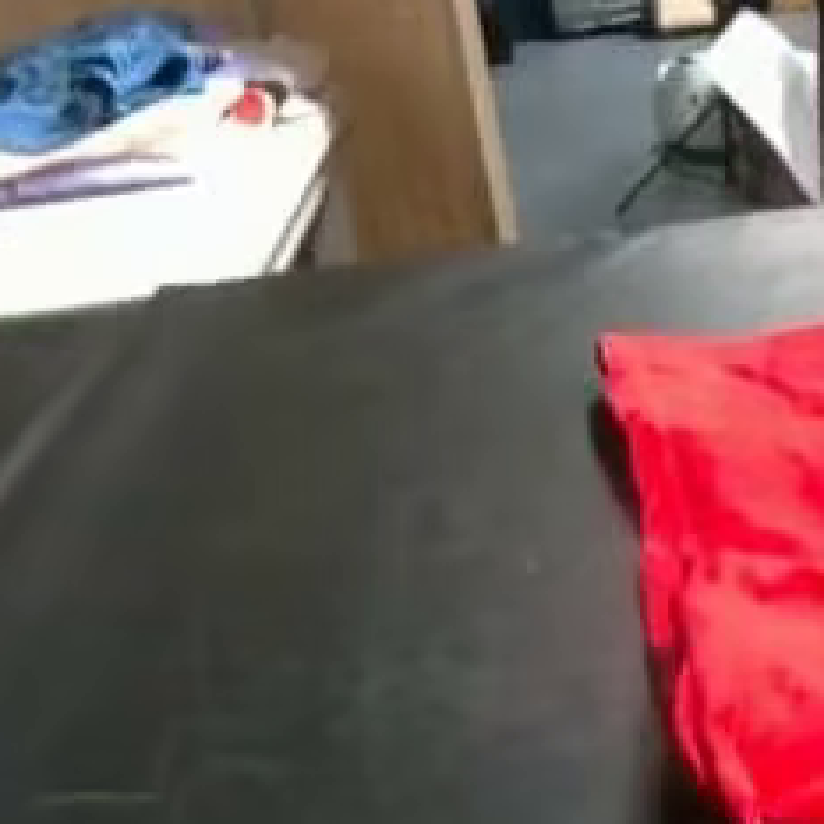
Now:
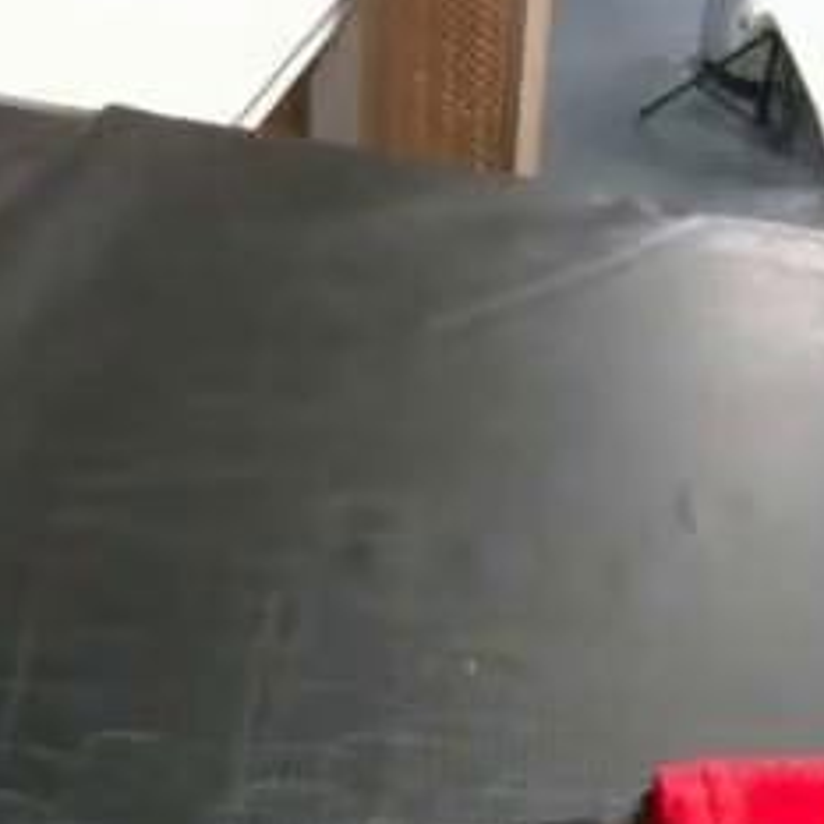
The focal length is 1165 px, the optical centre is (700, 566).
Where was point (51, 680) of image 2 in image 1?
[226, 653]
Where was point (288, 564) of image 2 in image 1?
[378, 545]
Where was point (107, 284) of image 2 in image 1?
[192, 406]
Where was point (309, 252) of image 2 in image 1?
[340, 343]
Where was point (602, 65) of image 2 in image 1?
[574, 175]
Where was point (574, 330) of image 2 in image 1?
[565, 340]
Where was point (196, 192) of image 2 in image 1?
[241, 327]
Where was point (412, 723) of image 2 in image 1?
[495, 617]
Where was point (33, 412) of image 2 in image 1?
[163, 500]
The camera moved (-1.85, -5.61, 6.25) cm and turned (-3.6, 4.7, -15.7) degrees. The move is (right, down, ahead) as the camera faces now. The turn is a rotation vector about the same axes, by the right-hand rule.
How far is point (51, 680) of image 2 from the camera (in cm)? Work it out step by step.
Match in image 1: (226, 653)
Lens distortion: small
Without the rotation = (226, 653) rotated by (3.6, -4.7, 15.7) degrees = (115, 433)
Shift in y = 433 - 680 = -247 px
Pixels from centre = 433 - 566 = -133 px
Depth = (focal length * move down - pixels from centre * move ahead) / shift = (1165 * (-5.61) - (-133) * 6.25) / (-247) = (-6535.65 - (-831.25)) / (-247) = -5704.4 / (-247) = 23.1 cm
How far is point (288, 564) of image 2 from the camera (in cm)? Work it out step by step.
Match in image 1: (378, 545)
Lens distortion: small
Without the rotation = (378, 545) rotated by (3.6, -4.7, 15.7) degrees = (300, 368)
Shift in y = 368 - 564 = -196 px
Pixels from centre = 368 - 566 = -198 px
Depth = (focal length * move down - pixels from centre * move ahead) / shift = (1165 * (-5.61) - (-198) * 6.25) / (-196) = (-6535.65 - (-1237.5)) / (-196) = -5298.15 / (-196) = 27.0 cm
